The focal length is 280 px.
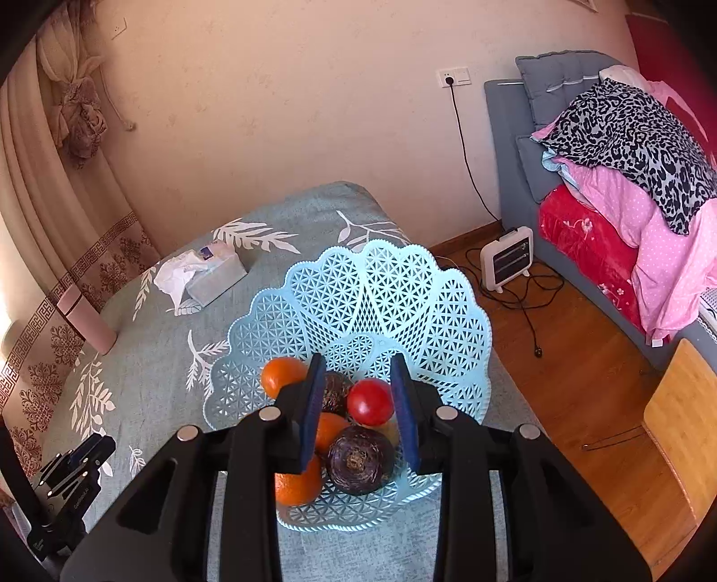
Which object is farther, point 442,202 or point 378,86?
point 442,202

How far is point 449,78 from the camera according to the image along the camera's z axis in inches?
36.03

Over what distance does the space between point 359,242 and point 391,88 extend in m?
0.98

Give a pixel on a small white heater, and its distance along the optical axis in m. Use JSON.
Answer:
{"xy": [507, 260], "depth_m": 1.098}

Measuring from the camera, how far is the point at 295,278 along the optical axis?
0.26m

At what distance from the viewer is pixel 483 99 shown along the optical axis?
39.15 inches

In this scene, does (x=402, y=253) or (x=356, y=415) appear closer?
(x=356, y=415)

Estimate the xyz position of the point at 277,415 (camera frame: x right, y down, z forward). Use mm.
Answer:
(-23, 37, 75)

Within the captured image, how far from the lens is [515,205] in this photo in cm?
122.7

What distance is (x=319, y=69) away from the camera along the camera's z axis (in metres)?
0.81

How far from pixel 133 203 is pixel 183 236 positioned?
0.31 m

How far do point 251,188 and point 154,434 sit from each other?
102.8 centimetres

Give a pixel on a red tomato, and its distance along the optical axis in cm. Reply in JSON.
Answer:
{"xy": [370, 402], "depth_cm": 16.2}

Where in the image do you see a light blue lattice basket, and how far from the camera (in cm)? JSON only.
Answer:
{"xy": [359, 260], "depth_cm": 24.1}

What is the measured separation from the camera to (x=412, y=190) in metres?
1.22

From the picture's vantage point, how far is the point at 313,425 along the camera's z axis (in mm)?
82

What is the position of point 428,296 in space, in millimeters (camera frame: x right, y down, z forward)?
(55, 2, 202)

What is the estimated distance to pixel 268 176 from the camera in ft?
3.38

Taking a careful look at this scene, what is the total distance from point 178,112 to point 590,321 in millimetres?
1922

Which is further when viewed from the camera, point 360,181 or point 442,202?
point 442,202
